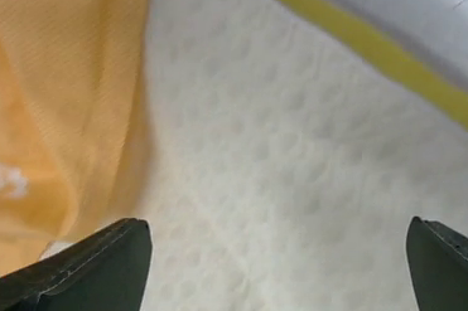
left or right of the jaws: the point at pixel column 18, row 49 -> Left, I think.
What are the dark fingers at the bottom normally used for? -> They are used for gripping and holding objects.
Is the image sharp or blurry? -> Rather blurry
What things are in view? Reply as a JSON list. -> ["orange cloth", "white dimpled surface", "yellow-green strip", "grey surface", "two dark gripper fingers"]
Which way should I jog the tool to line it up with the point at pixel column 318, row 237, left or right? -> Right, judging by the image.
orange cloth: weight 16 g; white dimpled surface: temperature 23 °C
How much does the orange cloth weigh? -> 16 g
